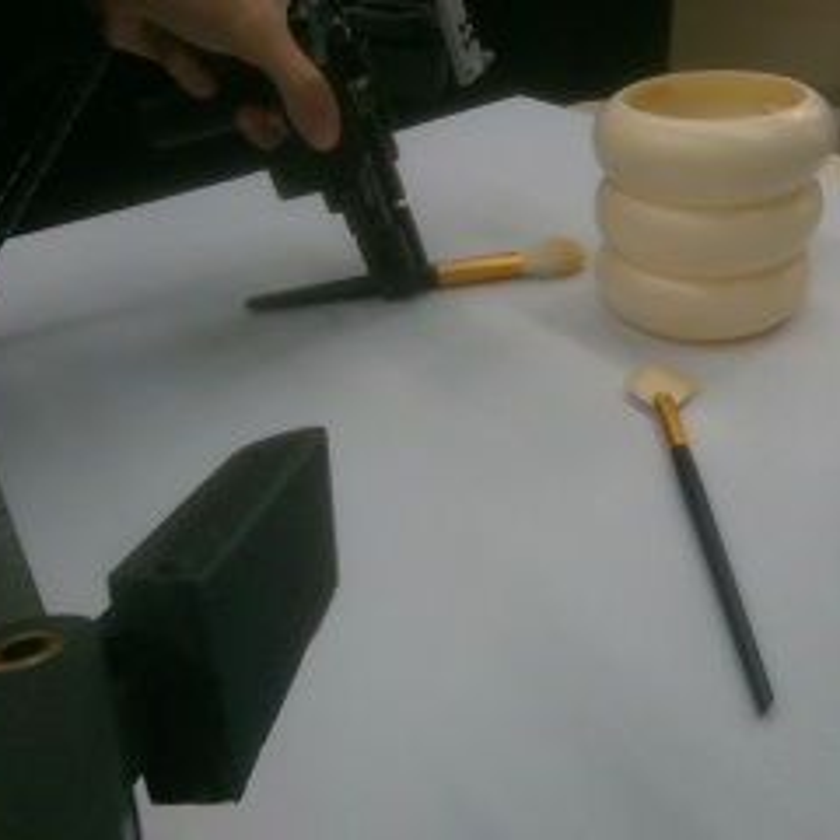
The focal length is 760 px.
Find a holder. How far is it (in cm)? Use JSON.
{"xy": [712, 197], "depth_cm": 30.5}
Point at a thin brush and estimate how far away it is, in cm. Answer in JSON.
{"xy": [701, 526], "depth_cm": 25.1}
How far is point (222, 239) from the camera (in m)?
0.484
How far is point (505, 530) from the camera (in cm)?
26.5
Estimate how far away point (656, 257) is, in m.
0.331
